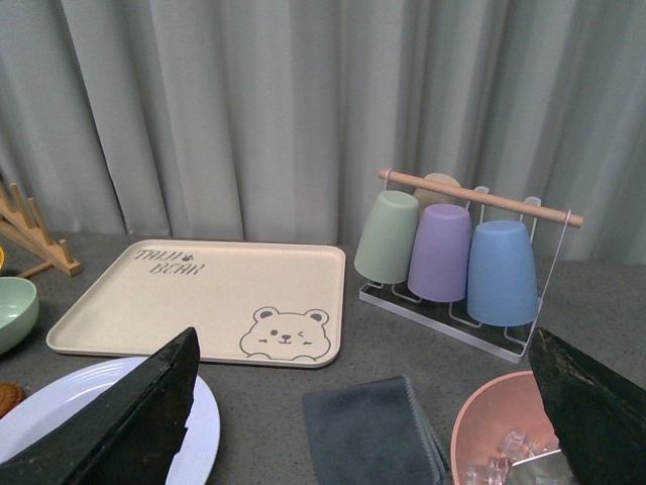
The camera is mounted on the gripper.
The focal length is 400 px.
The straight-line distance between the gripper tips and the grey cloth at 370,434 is 13.3 inches.
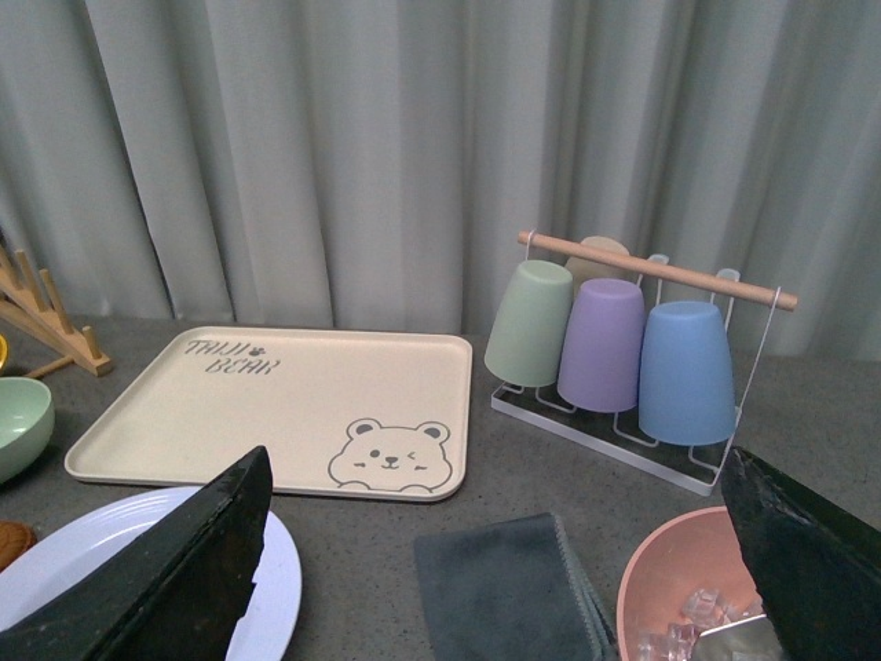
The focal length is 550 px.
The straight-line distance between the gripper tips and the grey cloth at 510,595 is 13.3 inches.
